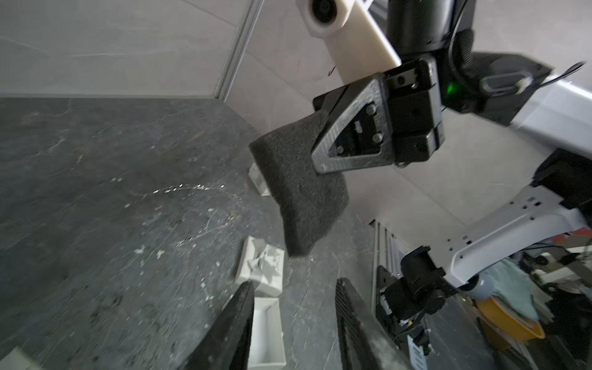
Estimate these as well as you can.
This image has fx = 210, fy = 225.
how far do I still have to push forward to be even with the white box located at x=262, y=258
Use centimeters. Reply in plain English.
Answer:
18.5 cm from the fingertips.
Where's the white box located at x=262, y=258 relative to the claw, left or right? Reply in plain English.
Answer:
Easy: left.
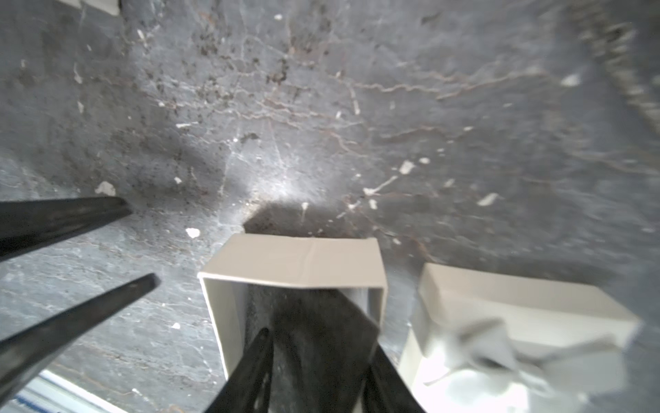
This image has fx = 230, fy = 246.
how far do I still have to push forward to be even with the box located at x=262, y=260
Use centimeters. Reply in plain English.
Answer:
1.7 cm from the fingertips.
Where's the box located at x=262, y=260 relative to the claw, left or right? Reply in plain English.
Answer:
Easy: left.
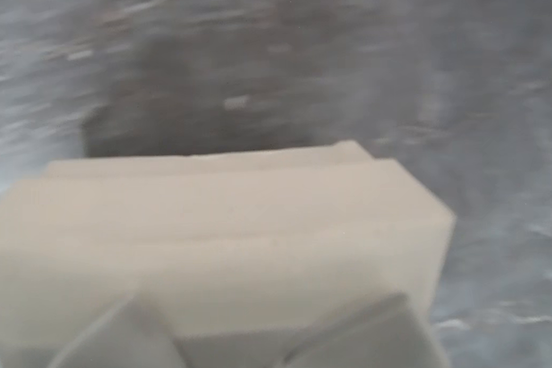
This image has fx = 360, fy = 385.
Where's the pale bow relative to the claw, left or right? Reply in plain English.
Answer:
Easy: right.
